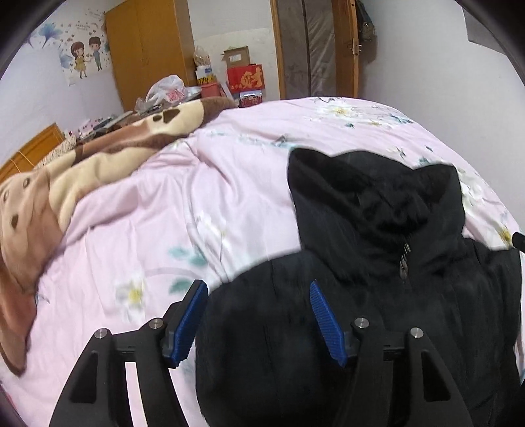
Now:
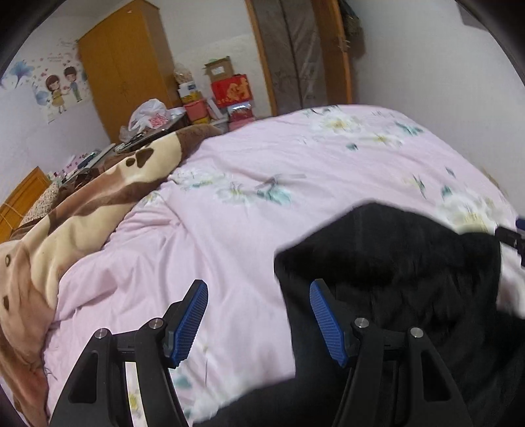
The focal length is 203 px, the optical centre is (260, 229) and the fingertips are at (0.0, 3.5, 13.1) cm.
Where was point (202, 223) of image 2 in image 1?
[225, 155]
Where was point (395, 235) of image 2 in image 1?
[375, 169]
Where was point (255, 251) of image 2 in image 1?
[269, 172]
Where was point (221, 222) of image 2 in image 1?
[241, 155]
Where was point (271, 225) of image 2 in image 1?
[282, 158]
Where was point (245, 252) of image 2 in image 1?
[261, 172]
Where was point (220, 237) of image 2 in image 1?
[240, 163]
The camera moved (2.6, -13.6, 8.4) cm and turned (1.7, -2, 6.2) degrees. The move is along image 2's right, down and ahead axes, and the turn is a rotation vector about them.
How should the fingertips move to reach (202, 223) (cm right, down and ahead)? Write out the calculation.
In image 1: (225, 155)
Lens distortion: too large to triangulate
Depth ≈ 36.9 cm
Right of the camera ≈ -10.8 cm
Down from the camera ≈ -1.2 cm
Offset = (right, down, depth) − fingertips = (-10.8, -1.2, 36.9) − (0.0, 3.5, 13.1) = (-10.8, -4.7, 23.8) cm
If I closed now, would that point be between the fingertips? no
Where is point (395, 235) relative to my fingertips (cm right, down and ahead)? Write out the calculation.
In image 1: (375, 169)
Lens distortion: too large to triangulate
Depth ≈ 22.9 cm
Right of the camera ≈ 18.2 cm
Down from the camera ≈ 0.8 cm
Offset = (right, down, depth) − fingertips = (18.2, 0.8, 22.9) − (0.0, 3.5, 13.1) = (18.2, -2.7, 9.8) cm
If I closed now, would that point be between the fingertips? no
